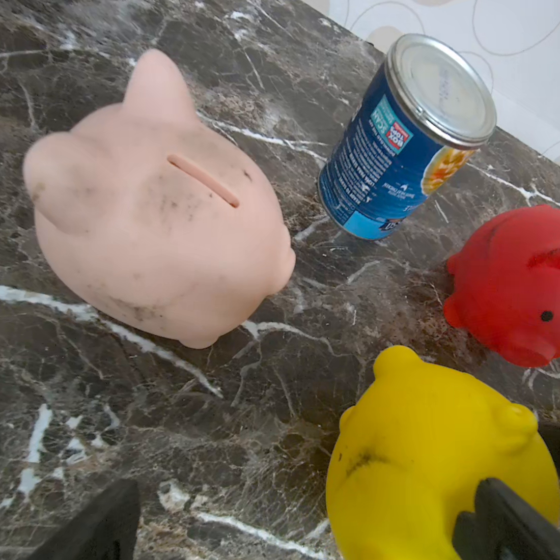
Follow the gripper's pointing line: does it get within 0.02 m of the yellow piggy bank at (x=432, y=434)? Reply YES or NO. NO
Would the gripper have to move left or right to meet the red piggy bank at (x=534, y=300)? right
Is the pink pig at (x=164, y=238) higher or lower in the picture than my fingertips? higher
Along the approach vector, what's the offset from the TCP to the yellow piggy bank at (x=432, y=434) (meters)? 0.044
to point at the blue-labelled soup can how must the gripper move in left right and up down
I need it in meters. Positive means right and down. +0.070, -0.086
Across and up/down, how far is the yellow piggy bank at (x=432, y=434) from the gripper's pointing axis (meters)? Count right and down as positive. +0.054, +0.023
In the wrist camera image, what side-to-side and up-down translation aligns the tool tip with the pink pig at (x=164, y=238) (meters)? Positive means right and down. -0.054, -0.049
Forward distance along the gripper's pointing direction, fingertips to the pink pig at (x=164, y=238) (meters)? 0.067
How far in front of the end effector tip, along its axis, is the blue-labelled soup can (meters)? 0.164
